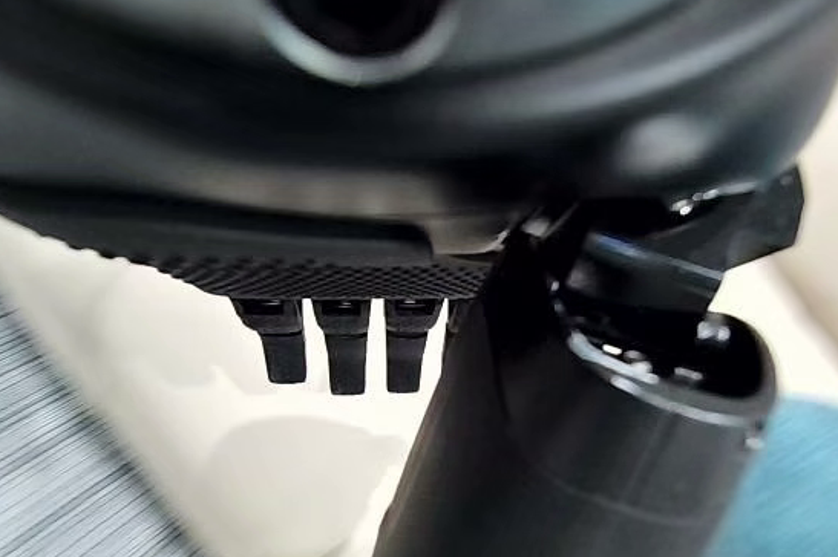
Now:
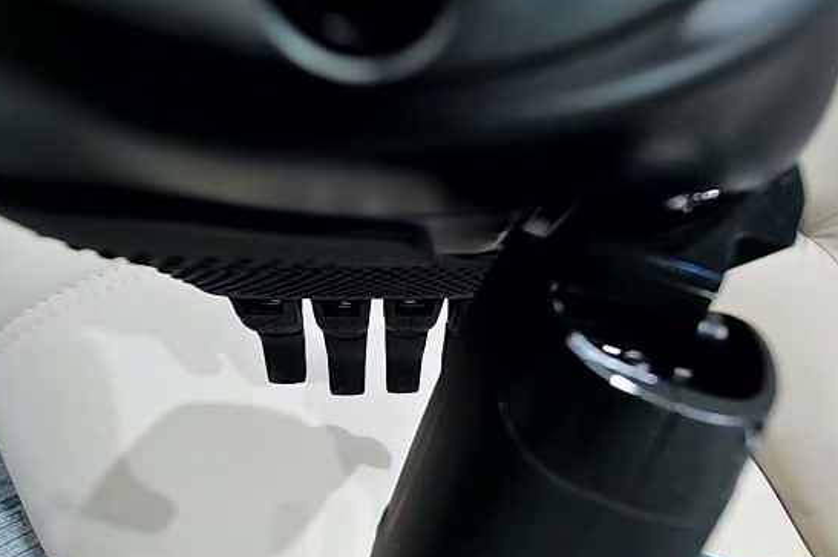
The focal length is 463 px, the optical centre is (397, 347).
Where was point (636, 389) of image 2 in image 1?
on the gripper
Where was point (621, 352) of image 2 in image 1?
on the gripper
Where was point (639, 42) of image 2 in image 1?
on the gripper
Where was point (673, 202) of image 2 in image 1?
on the gripper
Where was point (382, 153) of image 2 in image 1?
on the gripper
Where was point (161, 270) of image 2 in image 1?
on the gripper
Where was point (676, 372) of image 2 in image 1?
on the gripper
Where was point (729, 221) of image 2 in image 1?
on the gripper
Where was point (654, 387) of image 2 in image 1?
on the gripper
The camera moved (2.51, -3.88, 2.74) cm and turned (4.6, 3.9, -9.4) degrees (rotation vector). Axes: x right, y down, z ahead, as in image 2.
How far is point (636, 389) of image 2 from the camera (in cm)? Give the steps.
Same point in image 1: it moves with the camera, so can't triangulate
Depth by eye ~ 5.5 cm
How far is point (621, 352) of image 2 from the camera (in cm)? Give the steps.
Same point in image 1: it moves with the camera, so can't triangulate
Depth by eye ~ 6.0 cm
